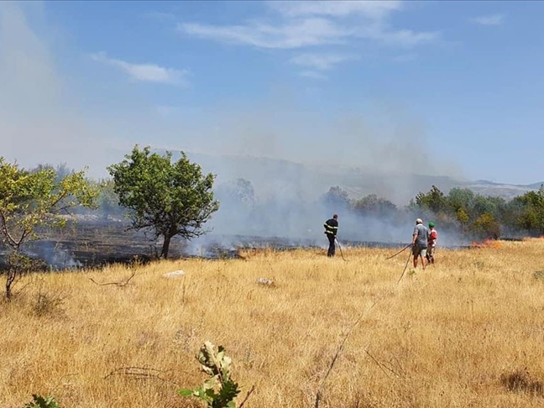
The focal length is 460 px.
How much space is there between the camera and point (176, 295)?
10.9m

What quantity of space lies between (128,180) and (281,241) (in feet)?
110

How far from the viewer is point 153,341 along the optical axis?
6.94 m

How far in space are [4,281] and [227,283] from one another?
5.92 meters

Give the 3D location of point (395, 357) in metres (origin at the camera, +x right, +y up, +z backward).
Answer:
(1.81, -2.24, -6.72)

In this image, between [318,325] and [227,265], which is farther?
[227,265]

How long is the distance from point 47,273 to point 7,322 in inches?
321

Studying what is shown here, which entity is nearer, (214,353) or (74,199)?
(214,353)

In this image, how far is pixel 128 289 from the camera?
12.0m

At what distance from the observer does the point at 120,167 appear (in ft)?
80.3

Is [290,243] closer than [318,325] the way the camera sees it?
No

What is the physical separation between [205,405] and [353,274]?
36.1ft

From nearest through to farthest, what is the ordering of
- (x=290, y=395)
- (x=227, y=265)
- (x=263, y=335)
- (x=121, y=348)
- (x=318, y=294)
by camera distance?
1. (x=290, y=395)
2. (x=121, y=348)
3. (x=263, y=335)
4. (x=318, y=294)
5. (x=227, y=265)

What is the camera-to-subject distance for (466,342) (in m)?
7.44

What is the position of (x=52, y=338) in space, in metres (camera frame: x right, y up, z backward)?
(-3.15, -1.94, -6.78)

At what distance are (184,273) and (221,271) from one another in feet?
4.21

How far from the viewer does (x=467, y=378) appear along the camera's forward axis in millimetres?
5865

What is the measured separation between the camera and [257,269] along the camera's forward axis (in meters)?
16.2

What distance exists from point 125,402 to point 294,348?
285cm

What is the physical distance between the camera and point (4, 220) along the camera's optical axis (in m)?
9.10

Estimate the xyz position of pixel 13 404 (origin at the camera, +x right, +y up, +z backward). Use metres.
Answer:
(-2.51, -1.95, -4.60)

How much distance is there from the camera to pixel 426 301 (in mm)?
10982

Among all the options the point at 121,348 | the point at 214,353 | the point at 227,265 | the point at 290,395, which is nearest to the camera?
the point at 214,353
